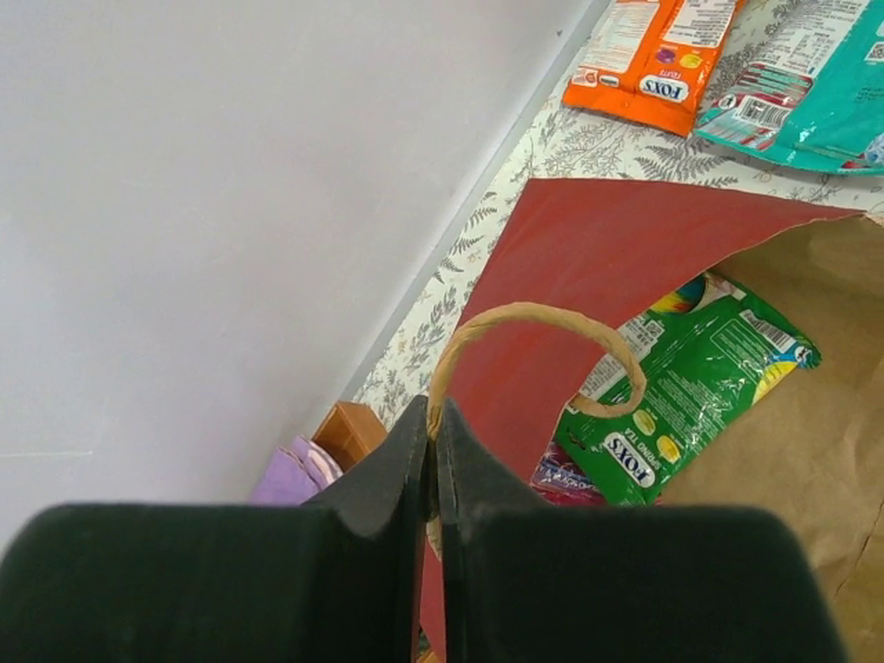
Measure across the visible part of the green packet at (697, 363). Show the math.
Actual size ≈ 16.5 cm
Edge pixels: (577, 465), (767, 305)
Size in pixels = √((767 − 577)² + (465 − 305)²) = 248 px
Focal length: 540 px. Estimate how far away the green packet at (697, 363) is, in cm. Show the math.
Distance from the camera = focal length × actual size / size in pixels = 540 × 16.5 / 248 = 35.9 cm
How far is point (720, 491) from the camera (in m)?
0.373
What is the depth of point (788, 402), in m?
0.355
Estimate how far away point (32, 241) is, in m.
0.400
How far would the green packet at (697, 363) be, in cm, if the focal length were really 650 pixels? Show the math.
Distance from the camera = focal length × actual size / size in pixels = 650 × 16.5 / 248 = 43.2 cm
